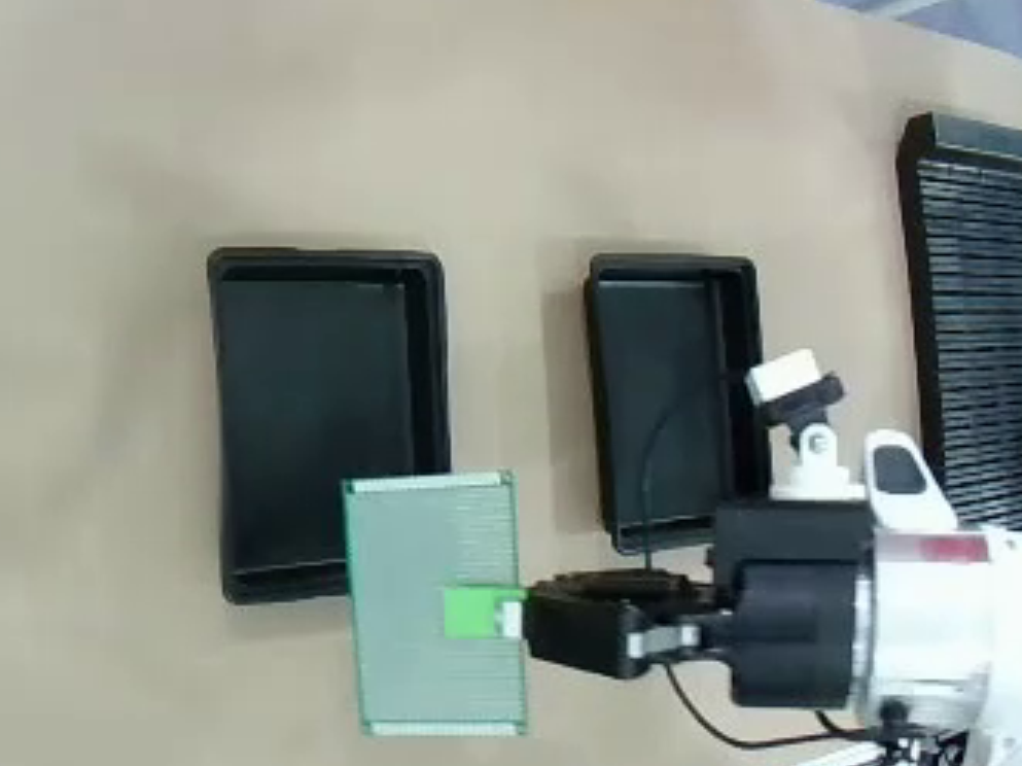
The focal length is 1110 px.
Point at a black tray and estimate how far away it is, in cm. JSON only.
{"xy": [328, 338], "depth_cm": 63.0}
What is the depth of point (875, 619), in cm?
40.6
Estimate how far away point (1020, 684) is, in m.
0.387
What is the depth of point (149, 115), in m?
0.577
